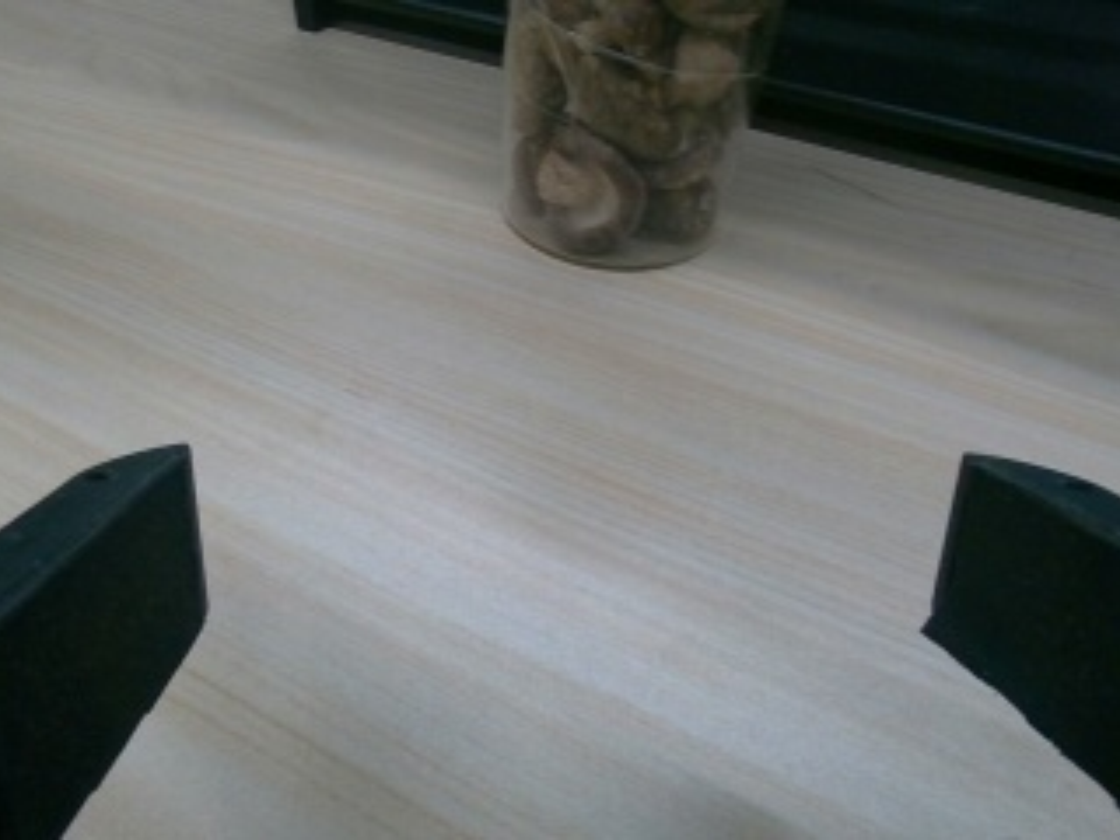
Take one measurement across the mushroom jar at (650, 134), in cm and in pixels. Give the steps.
Physical size ≈ 5.7 cm
Edge pixels: (505, 134), (729, 134)
Size in pixels = 729 − 505 = 224 px
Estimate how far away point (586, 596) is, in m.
0.135
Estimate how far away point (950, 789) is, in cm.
11.4
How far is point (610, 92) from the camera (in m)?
0.177
